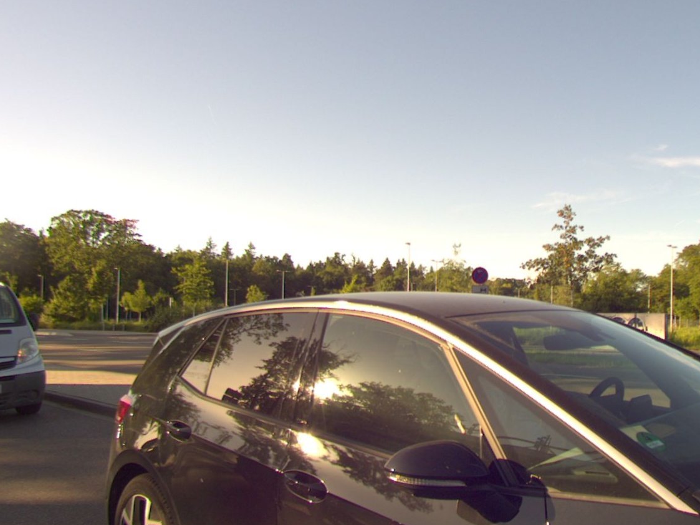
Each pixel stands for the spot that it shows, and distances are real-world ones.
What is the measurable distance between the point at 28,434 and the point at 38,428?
1.25 ft

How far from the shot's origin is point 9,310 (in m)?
10.0

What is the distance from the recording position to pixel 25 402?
916 cm

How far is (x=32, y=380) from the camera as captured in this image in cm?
920

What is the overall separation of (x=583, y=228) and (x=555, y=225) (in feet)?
4.26

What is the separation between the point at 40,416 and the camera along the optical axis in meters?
9.47

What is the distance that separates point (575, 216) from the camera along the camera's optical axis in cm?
2758

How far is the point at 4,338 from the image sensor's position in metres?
9.32

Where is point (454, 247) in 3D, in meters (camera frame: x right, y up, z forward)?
(9.66, 1.35, 55.37)

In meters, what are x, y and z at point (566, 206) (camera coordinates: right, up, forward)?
(10.21, 2.53, 28.07)

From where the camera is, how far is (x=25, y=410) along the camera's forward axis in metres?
9.54

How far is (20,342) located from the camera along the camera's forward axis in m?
9.43

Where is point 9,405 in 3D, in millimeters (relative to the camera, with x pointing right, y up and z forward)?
(-4495, -1887, 8933)

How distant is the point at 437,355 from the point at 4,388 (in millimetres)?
7776

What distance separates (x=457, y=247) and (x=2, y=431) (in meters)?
49.3

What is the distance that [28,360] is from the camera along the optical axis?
9.32 meters
